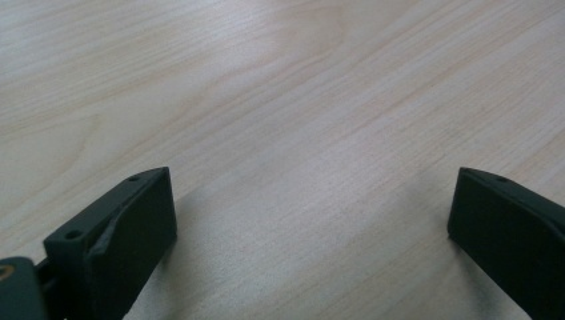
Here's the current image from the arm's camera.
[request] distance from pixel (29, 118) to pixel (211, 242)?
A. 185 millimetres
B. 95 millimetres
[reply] B
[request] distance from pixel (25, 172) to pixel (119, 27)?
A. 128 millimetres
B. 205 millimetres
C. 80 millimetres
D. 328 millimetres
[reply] C
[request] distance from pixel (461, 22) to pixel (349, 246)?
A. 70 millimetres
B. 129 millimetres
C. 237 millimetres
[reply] B
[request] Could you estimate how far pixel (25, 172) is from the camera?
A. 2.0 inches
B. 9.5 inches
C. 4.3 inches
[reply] C
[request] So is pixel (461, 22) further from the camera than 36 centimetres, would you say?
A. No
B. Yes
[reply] A
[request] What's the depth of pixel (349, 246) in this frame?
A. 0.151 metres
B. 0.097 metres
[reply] B
